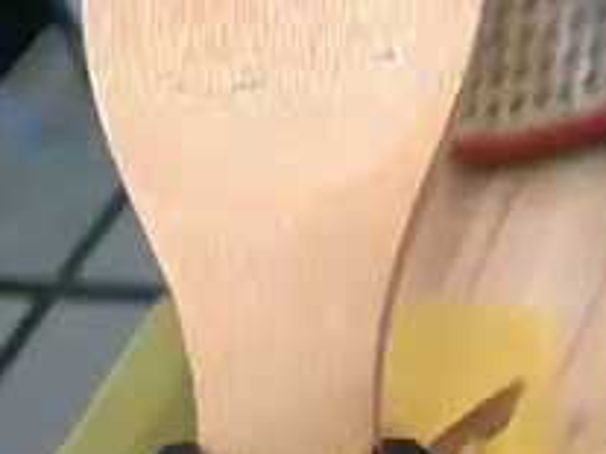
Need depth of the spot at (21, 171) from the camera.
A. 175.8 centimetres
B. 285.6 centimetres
B.
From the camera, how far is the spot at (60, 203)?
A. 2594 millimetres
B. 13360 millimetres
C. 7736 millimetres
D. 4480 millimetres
A.
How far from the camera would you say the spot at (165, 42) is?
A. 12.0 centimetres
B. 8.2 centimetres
A.
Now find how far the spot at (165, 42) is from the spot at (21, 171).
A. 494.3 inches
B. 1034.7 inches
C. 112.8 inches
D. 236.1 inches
C.
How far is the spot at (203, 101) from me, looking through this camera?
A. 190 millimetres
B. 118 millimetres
B.
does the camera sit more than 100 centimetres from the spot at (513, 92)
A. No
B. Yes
A.
